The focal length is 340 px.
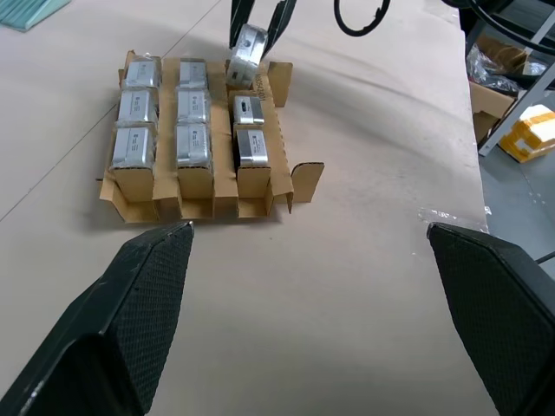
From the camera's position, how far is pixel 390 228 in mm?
309

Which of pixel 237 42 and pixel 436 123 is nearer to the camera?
pixel 237 42

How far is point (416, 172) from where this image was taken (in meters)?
0.357

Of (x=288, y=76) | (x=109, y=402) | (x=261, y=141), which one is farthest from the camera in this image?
(x=288, y=76)

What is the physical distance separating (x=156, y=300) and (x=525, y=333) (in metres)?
0.073

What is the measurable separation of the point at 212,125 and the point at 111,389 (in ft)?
0.809

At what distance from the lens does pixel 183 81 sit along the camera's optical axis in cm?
29.4

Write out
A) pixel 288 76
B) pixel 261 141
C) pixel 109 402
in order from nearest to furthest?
pixel 109 402
pixel 261 141
pixel 288 76

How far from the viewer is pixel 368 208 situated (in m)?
0.319

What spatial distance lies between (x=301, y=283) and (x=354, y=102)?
252mm

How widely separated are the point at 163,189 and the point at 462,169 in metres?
0.308

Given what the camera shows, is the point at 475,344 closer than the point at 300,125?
Yes

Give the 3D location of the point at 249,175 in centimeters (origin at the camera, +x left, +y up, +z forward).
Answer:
(2.1, 2.5, 25.7)

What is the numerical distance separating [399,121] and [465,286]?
358mm

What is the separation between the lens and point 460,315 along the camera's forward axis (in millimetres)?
84

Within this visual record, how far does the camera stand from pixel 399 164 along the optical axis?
361mm

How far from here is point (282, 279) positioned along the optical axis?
0.878 ft

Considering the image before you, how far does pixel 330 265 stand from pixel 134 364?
0.227 metres

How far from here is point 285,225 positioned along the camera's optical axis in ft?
0.977

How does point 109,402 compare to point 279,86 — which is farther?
point 279,86

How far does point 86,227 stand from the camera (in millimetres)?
275

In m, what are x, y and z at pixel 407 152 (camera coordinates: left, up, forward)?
(-0.141, 0.063, 0.374)

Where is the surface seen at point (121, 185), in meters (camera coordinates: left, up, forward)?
(0.112, 0.017, 0.245)
